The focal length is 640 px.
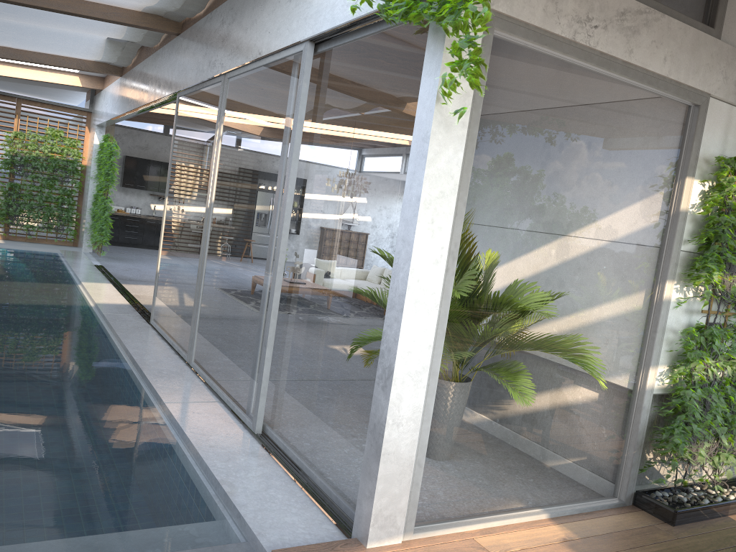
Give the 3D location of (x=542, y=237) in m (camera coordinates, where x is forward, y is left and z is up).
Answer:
(3.46, -0.95, 0.21)

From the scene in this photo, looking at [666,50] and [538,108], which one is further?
[666,50]

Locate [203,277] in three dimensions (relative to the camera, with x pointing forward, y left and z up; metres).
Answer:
(5.91, 1.53, -0.02)

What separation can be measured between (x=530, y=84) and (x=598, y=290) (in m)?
1.28

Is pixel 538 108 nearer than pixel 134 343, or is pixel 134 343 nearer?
pixel 538 108

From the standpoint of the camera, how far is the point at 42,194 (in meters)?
14.1

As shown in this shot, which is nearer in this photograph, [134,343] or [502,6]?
[502,6]

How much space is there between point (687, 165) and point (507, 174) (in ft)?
4.69

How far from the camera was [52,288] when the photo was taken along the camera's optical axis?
9.30 m

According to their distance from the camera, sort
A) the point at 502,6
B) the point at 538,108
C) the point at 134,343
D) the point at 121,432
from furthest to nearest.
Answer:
1. the point at 134,343
2. the point at 121,432
3. the point at 538,108
4. the point at 502,6

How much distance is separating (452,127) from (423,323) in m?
0.94

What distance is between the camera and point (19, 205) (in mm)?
13866

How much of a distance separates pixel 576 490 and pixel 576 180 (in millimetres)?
1897

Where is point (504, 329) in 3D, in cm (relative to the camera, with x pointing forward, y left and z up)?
(343, -73, -29)

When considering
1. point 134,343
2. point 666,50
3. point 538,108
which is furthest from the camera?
point 134,343

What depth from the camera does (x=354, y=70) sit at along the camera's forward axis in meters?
3.84

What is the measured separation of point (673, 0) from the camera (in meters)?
3.70

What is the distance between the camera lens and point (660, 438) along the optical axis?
4168 mm

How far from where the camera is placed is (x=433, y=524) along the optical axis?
11.1 feet

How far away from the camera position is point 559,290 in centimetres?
359

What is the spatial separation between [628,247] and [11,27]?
8995 millimetres

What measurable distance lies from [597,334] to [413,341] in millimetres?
1367

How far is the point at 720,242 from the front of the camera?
12.9ft
